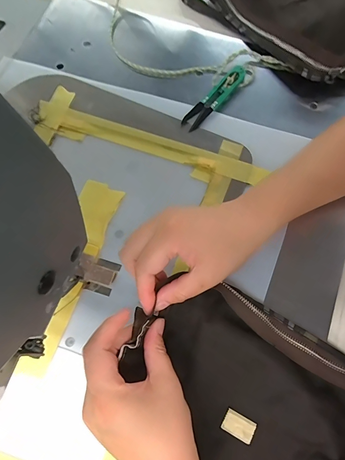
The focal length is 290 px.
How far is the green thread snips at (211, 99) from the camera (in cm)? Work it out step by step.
Opposite edges: (241, 66), (183, 125)
True span ≈ 10.1 cm
Apparent span = √((241 - 183)² + (125 - 66)²) = 83 px
Depth = focal length · true span / apparent span = 290 · 10.1 / 83 = 35.3 cm
